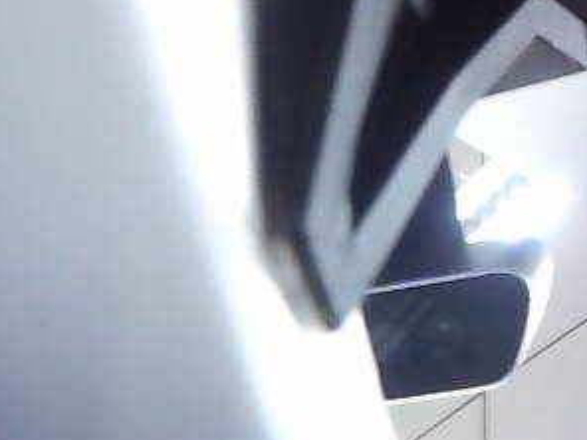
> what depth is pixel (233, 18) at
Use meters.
0.075 m
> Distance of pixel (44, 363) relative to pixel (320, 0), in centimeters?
3.8 cm
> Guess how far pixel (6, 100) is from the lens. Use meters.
0.062 m
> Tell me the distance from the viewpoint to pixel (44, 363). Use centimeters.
6.8 cm
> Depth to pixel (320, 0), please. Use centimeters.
7.9 cm
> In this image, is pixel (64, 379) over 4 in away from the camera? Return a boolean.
false
